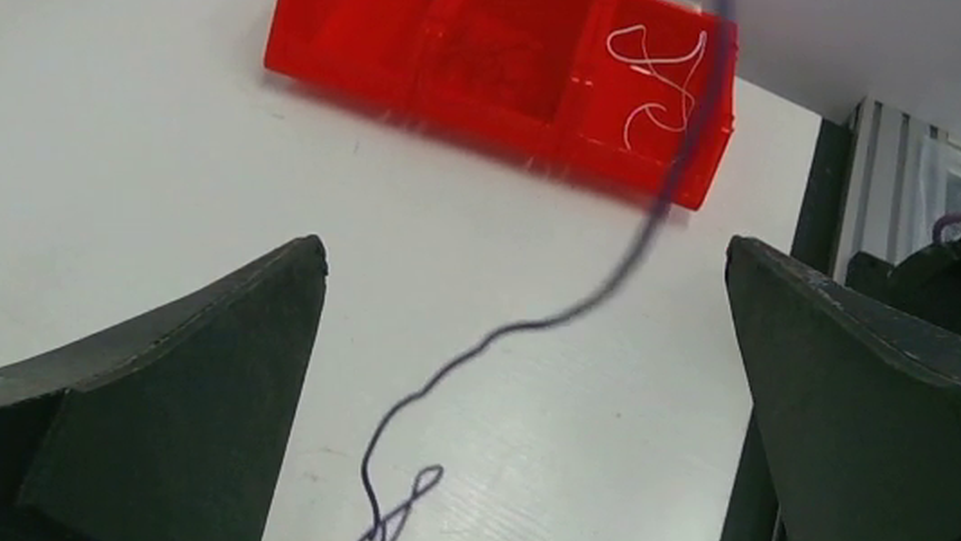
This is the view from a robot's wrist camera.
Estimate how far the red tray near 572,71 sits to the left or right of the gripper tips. Looks like 1.3in right.
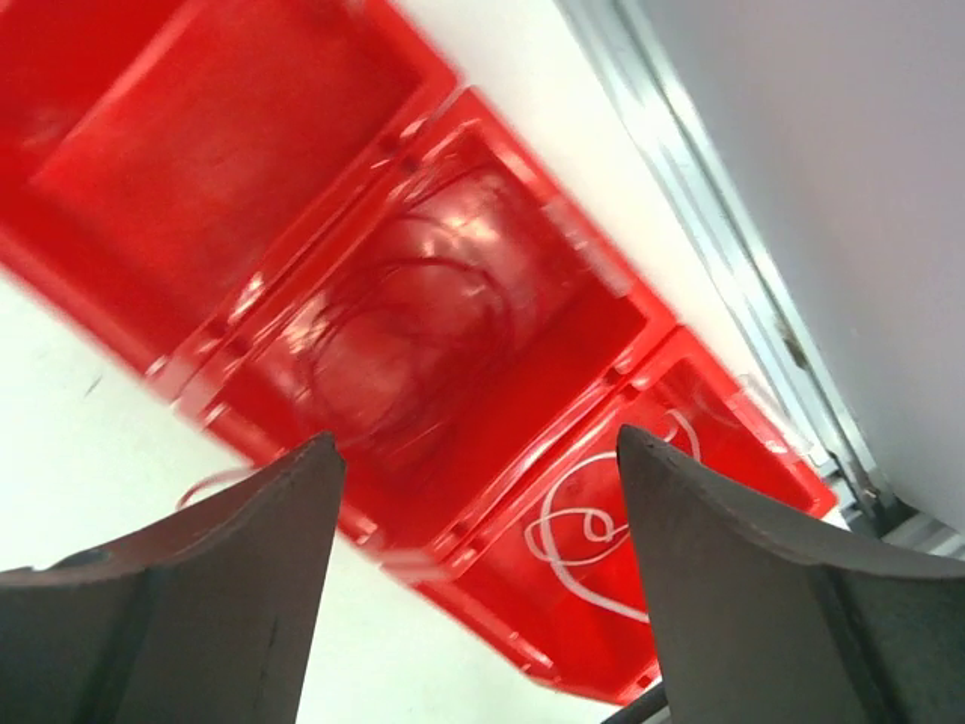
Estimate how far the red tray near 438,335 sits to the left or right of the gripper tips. Looks like 0.9in left.
